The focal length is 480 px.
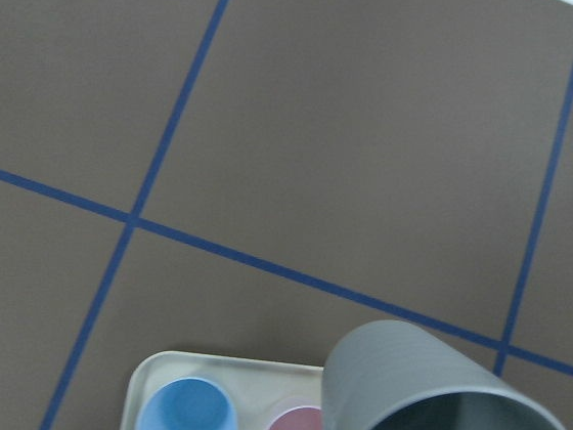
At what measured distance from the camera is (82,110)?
468 millimetres

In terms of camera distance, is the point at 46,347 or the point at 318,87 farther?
the point at 318,87

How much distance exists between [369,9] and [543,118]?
0.236 meters

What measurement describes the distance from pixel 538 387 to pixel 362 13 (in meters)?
0.445

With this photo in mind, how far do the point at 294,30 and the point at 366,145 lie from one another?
148 mm

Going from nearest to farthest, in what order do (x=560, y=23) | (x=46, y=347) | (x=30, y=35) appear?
(x=46, y=347) < (x=30, y=35) < (x=560, y=23)

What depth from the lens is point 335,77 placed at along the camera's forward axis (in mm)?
514

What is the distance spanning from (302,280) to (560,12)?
453mm

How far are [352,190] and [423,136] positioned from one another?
10.3 centimetres

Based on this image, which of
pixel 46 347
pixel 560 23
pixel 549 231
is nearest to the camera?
pixel 46 347

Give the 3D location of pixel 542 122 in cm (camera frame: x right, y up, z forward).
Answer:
(29.5, 10.7, 54.3)

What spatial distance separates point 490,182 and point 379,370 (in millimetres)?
397

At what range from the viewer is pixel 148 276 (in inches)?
17.75

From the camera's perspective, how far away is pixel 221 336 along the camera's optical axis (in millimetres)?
451

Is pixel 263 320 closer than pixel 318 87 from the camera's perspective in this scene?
Yes

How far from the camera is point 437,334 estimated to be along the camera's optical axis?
48.4 centimetres

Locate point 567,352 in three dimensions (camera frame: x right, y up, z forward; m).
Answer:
(0.302, -0.148, 0.503)

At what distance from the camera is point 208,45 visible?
1.632 ft

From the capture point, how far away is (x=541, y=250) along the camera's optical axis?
518 mm

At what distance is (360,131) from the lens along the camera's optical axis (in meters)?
0.508

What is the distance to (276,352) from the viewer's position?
1.496ft

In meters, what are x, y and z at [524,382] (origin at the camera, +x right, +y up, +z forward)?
(0.249, -0.175, 0.490)

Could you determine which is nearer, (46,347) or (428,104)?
(46,347)
